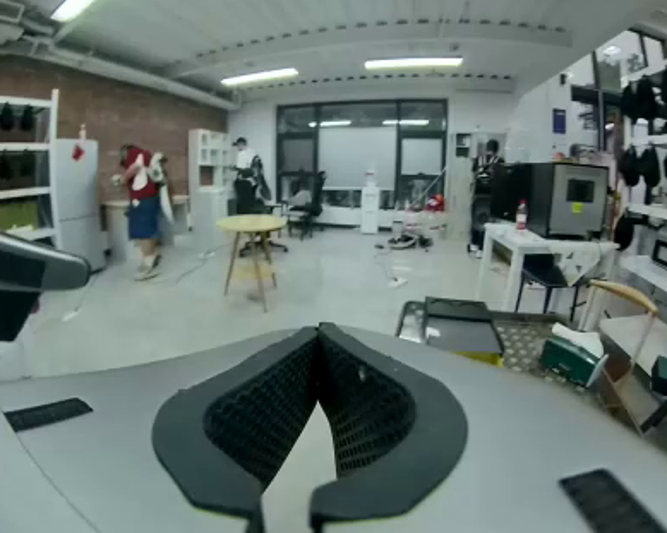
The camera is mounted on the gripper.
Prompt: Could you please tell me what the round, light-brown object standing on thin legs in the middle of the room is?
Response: It is a round wooden table.

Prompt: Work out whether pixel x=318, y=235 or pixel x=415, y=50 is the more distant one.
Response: Pixel x=318, y=235 sits farther back.

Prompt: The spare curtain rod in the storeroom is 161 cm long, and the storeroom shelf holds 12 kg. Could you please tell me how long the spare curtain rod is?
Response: 161 cm

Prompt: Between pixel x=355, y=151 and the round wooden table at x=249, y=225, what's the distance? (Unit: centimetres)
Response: Roughly 331 cm.

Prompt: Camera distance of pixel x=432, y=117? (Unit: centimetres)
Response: It's 397 cm away.

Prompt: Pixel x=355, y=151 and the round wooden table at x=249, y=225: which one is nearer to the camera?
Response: The round wooden table at x=249, y=225 is closer.

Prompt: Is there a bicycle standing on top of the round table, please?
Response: No, there is no bicycle on the round table.

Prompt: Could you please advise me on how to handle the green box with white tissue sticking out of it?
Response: Grip it gently by its sides so that the box isn't crushed and the tissue isn't pulled out.

